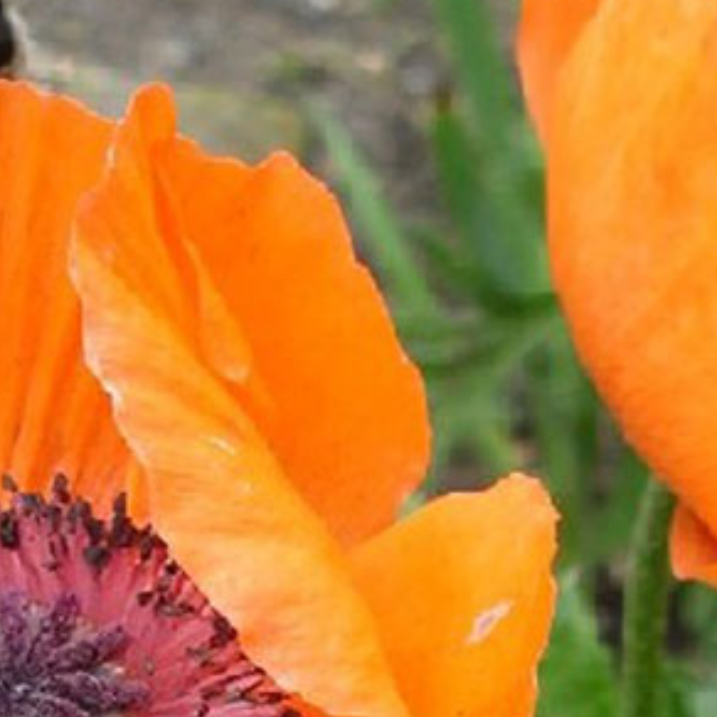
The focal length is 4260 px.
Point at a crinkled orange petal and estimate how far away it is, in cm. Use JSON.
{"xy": [220, 429], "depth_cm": 41.3}
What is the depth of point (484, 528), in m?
0.421
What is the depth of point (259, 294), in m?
0.443
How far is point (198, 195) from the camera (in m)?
0.434
